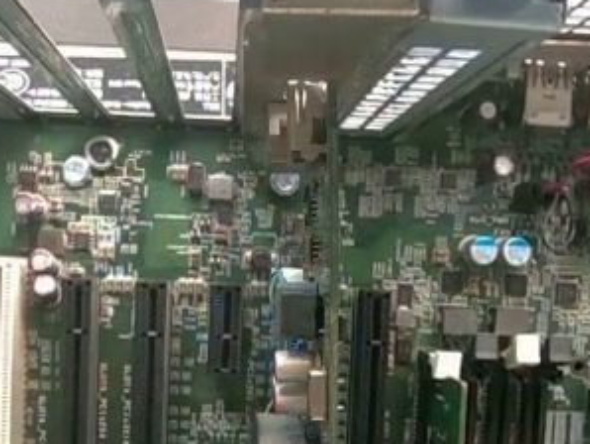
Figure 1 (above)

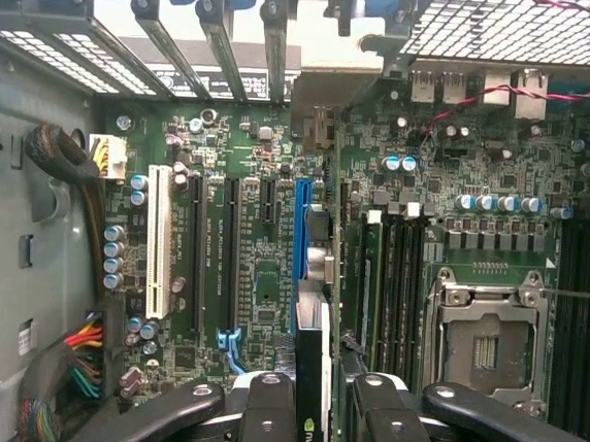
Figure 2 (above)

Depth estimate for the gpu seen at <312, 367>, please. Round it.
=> Looks like 12 centimetres.
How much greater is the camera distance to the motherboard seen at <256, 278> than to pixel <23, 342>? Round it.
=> 6 centimetres farther.
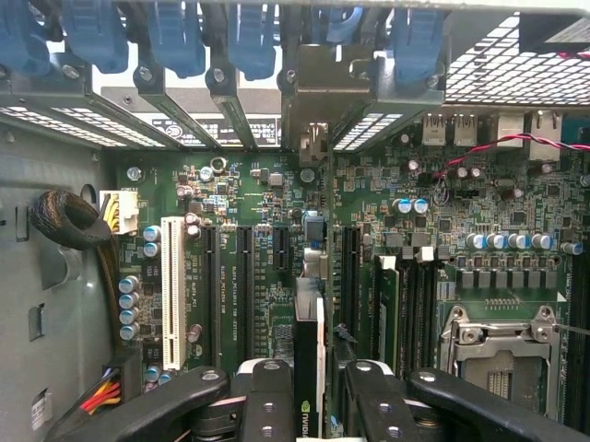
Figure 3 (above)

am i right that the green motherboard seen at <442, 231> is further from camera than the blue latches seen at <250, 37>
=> yes
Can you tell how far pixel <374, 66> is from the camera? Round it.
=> Its depth is about 10 centimetres.
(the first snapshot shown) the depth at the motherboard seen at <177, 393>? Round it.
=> I'd estimate 22 centimetres.
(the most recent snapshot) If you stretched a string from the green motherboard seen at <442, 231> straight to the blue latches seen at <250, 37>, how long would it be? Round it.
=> It's about 17 centimetres.
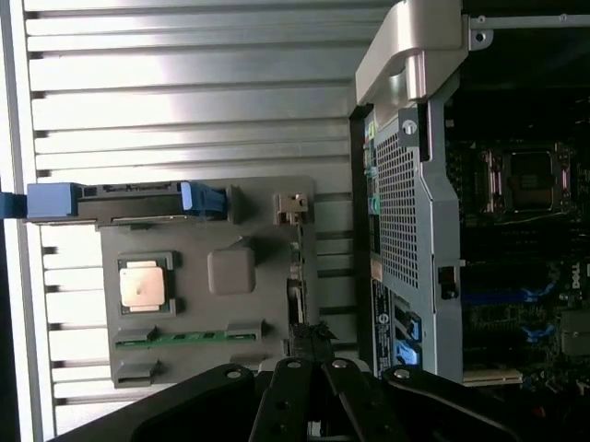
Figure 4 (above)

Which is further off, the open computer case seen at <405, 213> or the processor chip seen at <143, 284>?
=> the processor chip
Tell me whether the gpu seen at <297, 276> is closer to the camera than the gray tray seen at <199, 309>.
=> yes
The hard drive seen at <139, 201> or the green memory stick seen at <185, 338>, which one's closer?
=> The hard drive is closer.
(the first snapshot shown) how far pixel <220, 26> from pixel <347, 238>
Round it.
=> Best guess: 10 centimetres.
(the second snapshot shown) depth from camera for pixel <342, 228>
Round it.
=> About 24 centimetres.
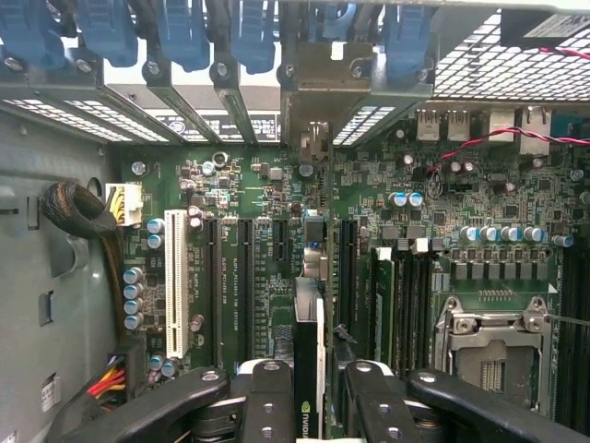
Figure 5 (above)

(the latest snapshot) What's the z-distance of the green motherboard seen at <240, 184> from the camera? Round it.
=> Depth: 22 centimetres.
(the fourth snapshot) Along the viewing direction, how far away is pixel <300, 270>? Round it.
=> About 30 centimetres from the camera.
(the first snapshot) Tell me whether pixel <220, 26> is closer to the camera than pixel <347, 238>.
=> yes
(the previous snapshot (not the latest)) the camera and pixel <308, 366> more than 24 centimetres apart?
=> no
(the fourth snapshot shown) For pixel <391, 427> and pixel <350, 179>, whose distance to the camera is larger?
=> Pixel <350, 179>, it's more distant.
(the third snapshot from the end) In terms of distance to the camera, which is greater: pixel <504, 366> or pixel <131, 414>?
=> Pixel <504, 366> is further away.
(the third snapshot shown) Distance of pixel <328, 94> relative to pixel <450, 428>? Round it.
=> Somewhere around 10 centimetres.
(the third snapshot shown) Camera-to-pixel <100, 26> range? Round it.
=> Estimated at 9 centimetres.
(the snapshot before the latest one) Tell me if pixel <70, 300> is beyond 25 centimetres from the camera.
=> yes
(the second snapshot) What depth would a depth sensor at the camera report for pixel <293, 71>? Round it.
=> Its depth is about 18 centimetres.
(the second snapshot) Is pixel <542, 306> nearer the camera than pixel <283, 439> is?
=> no
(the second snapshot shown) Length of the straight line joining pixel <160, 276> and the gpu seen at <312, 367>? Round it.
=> About 13 centimetres apart.
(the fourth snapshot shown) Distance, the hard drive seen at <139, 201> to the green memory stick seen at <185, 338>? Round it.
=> I get 18 centimetres.
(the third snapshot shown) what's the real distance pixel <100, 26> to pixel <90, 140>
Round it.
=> Somewhere around 10 centimetres.
